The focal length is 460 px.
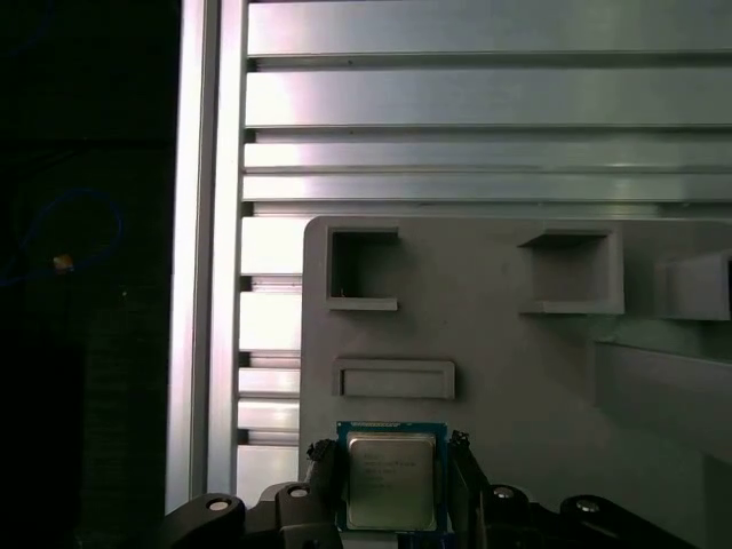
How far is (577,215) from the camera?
0.779 feet

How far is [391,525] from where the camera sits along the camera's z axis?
0.15 metres

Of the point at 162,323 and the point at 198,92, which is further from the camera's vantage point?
the point at 162,323

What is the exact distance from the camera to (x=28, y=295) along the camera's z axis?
45.19 inches

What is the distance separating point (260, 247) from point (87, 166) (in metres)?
1.17

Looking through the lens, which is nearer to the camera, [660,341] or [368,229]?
[368,229]

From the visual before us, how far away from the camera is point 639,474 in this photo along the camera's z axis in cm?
22.0

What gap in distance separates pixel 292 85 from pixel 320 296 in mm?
118

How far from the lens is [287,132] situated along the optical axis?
24.7cm

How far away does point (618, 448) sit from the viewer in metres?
0.22

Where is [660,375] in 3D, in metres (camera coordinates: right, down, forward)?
(0.111, 0.036, 0.168)

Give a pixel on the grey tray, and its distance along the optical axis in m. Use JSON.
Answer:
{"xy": [515, 379], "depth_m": 0.225}

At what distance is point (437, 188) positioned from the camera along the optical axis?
241 mm

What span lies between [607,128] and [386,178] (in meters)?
0.12

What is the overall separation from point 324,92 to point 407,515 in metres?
0.21

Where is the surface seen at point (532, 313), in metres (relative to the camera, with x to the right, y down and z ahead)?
(0.084, 0.017, 0.226)

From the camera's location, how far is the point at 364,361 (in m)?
0.22

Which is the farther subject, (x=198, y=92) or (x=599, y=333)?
(x=198, y=92)
